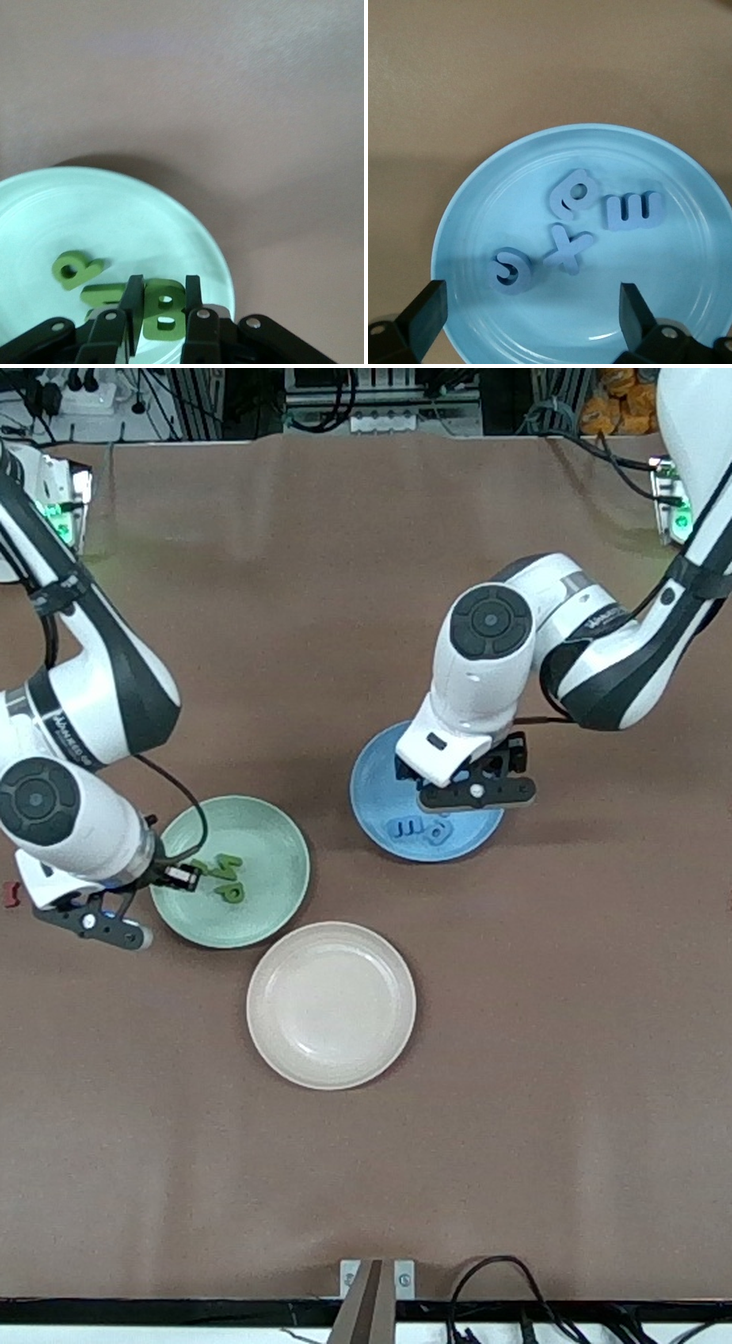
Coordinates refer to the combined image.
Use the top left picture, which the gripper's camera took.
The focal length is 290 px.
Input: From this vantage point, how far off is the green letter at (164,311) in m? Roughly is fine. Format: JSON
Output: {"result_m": 0.14}
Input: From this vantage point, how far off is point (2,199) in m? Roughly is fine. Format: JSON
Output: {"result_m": 0.18}
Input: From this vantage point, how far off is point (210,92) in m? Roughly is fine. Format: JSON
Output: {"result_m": 0.18}
